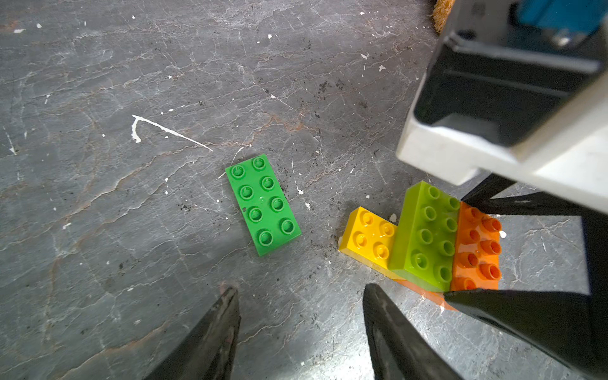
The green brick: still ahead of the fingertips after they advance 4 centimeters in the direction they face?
Yep

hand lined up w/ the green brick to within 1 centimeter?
Nope

